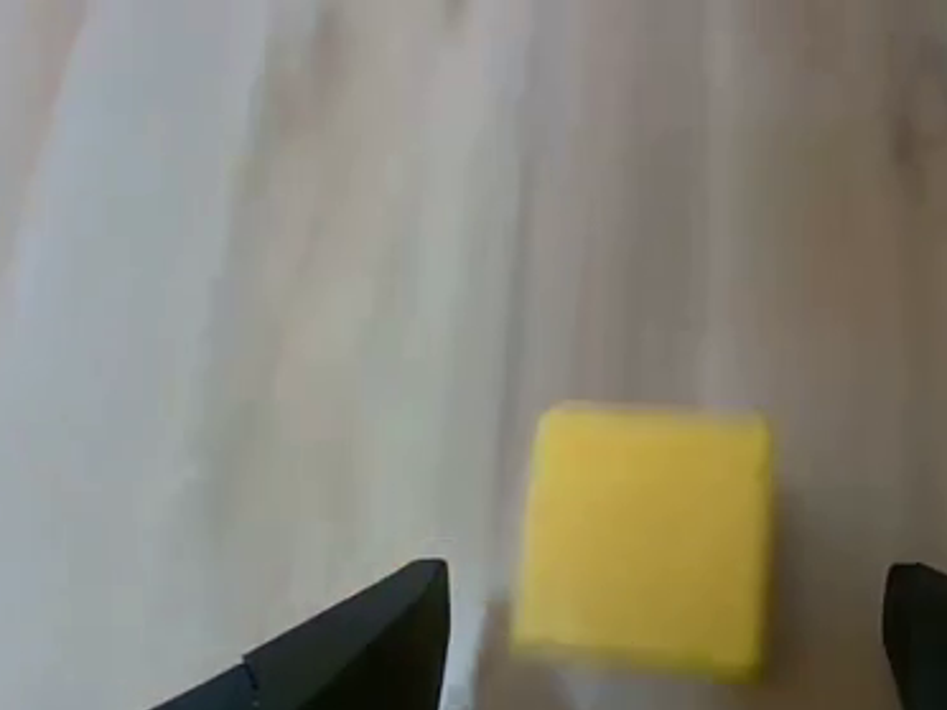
Side to side, the width of the yellow block at (647, 538) is about 1.2 inches.
Along the camera's viewing axis, the yellow block at (647, 538) is 3.9 inches out.
